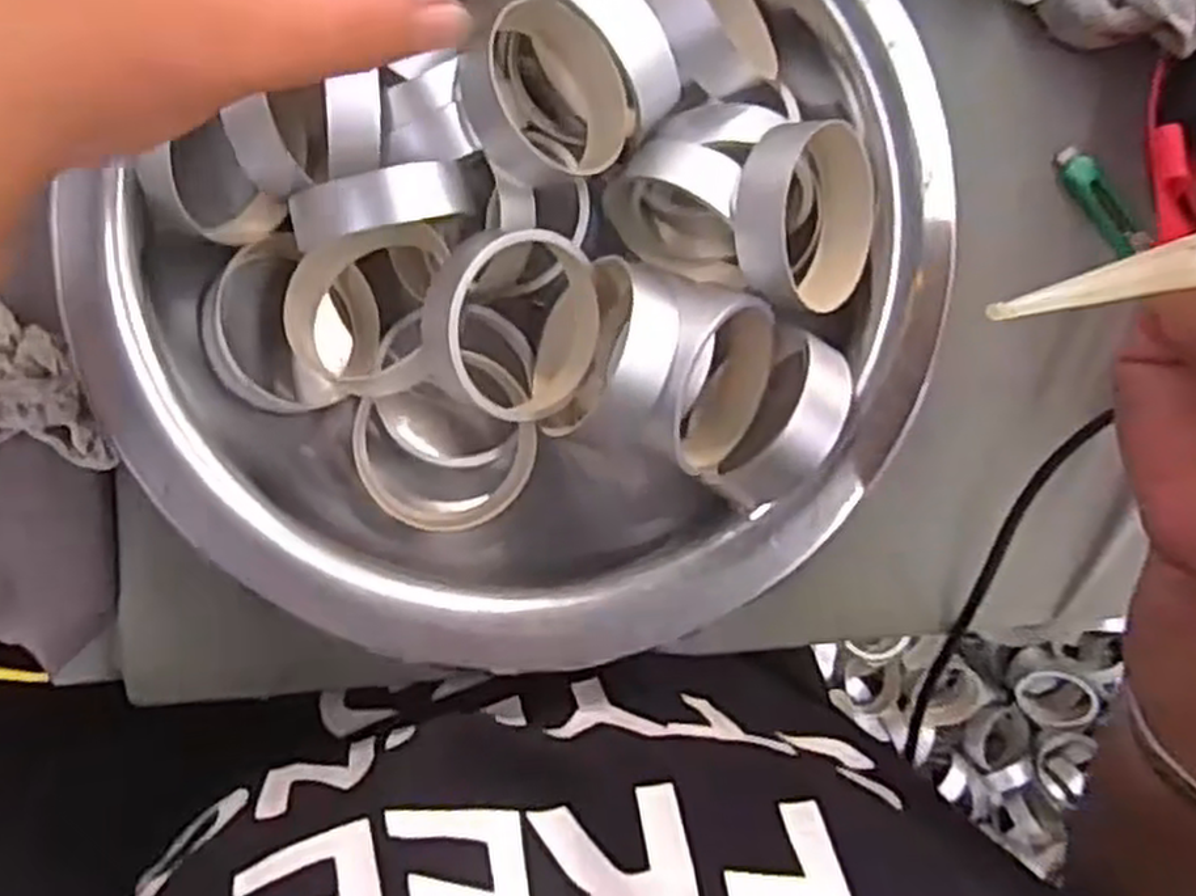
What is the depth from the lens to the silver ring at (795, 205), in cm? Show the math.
Opposite edges: (804, 121), (804, 312)
Physical size parallel to the image plane ≈ 6.7 cm
Apparent size = 312 - 121 = 191 px
Focal length ≈ 970 px
Depth = focal length * physical size / apparent size = 970 * 6.7 / 191 = 34.0 cm
